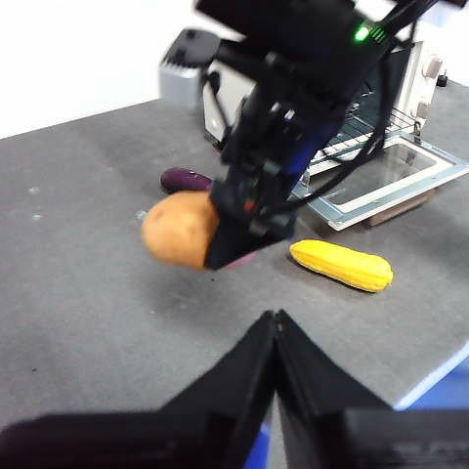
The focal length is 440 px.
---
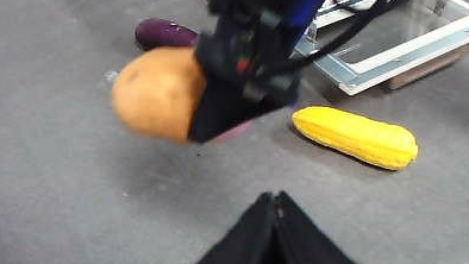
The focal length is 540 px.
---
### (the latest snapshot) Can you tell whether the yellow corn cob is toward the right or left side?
right

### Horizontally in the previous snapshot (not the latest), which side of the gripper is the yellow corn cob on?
right

